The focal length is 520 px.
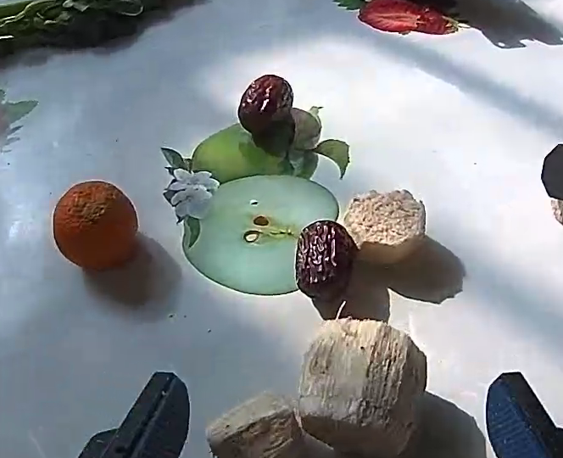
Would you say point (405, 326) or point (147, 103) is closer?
point (405, 326)

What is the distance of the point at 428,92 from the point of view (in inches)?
9.49

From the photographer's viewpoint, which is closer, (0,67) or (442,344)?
(442,344)

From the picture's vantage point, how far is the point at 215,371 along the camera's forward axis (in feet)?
0.524

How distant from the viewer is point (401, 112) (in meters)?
0.232

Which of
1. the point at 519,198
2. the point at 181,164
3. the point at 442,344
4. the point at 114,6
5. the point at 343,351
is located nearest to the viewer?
the point at 343,351

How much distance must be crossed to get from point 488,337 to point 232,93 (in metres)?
0.163

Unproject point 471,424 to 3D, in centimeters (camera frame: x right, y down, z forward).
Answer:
(5.6, 5.9, 14.2)

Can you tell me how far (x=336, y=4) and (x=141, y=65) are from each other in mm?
124

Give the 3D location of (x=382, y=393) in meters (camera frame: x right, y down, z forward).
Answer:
(0.024, 0.041, 0.122)

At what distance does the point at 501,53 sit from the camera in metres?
0.263

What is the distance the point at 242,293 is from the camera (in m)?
0.177

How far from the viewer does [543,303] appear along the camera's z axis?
0.165 m

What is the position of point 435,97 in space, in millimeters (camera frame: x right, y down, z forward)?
(73, -64, 239)

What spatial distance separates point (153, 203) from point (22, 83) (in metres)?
0.143

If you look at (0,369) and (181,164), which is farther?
(181,164)

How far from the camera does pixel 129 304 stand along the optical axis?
0.176m

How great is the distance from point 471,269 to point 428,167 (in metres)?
0.052

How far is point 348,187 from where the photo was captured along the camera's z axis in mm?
205

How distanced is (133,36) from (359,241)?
0.680 ft

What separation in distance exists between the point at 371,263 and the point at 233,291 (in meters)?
0.049

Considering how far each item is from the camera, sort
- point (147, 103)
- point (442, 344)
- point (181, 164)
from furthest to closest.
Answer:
point (147, 103) → point (181, 164) → point (442, 344)

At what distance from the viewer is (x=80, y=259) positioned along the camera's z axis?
17.4 cm
